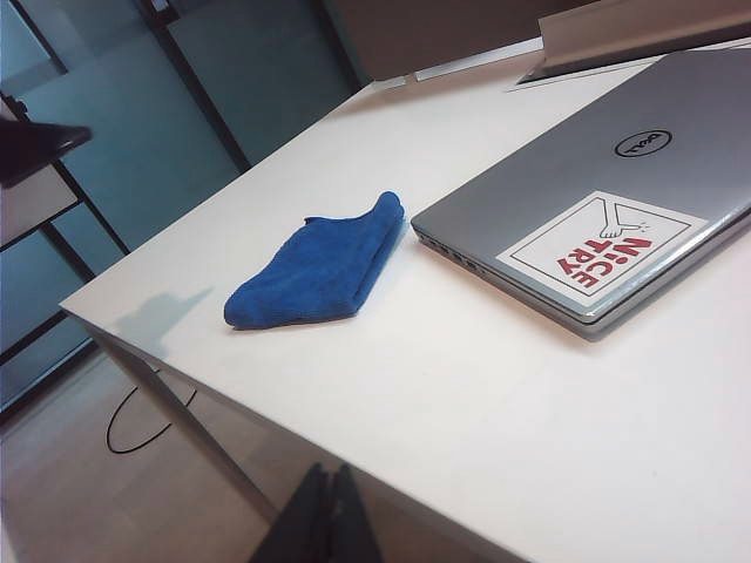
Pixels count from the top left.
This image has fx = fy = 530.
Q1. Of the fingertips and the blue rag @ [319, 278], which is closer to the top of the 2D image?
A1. The blue rag @ [319, 278].

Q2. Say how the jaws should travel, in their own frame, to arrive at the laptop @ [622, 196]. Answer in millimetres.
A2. Right: 166 mm, down: 60 mm and forward: 281 mm.

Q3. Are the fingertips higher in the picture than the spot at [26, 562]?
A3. Yep.

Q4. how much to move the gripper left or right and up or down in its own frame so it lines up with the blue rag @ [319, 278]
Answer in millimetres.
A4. Left: 52 mm and down: 159 mm.

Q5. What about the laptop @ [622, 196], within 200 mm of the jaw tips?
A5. Nope.

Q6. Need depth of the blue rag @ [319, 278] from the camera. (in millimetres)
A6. About 461 mm.

